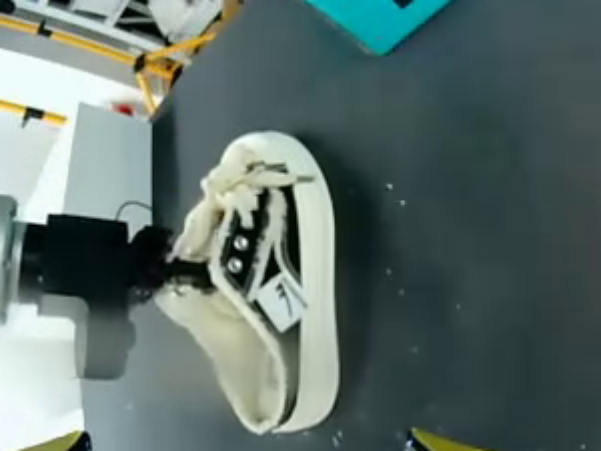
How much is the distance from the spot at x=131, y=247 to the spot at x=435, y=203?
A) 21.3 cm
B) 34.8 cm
A
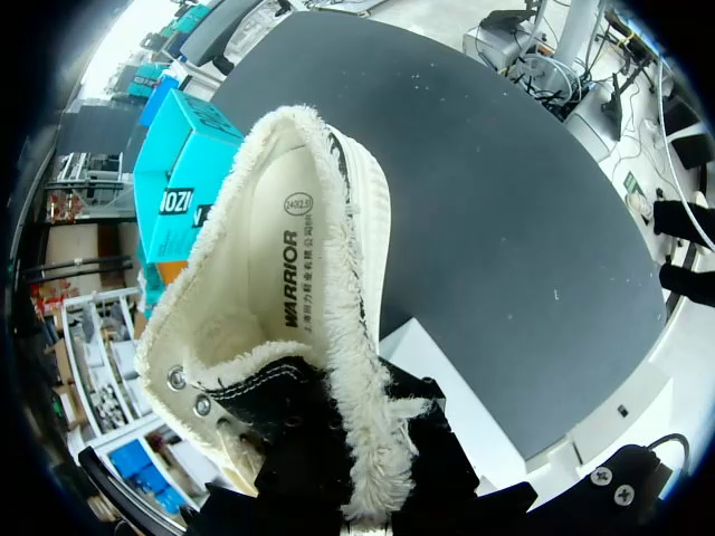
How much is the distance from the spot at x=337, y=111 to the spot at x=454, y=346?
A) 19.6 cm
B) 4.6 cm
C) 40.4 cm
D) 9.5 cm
C
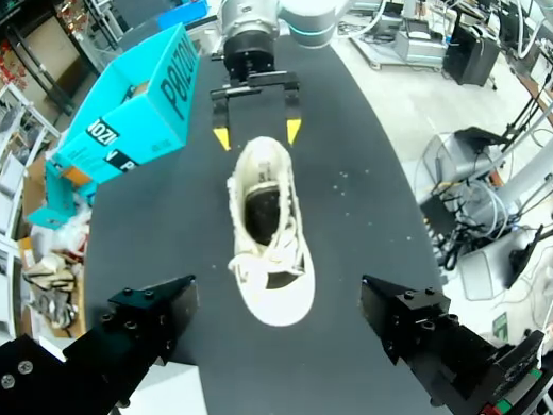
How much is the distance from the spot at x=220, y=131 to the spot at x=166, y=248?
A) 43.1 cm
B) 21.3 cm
B
